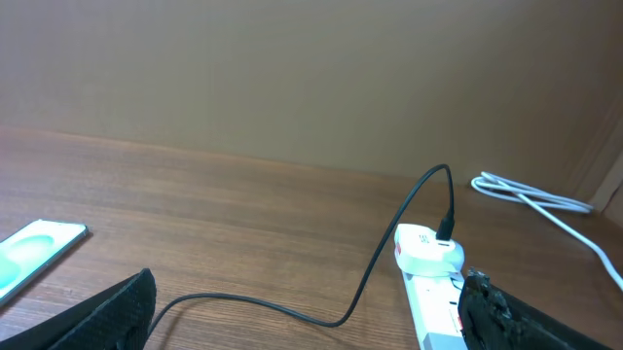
the white adapter @ (428, 250) left-right relation to gripper ... Right.
fingertip plane to the white adapter @ (428, 250) ... 20.1 centimeters.
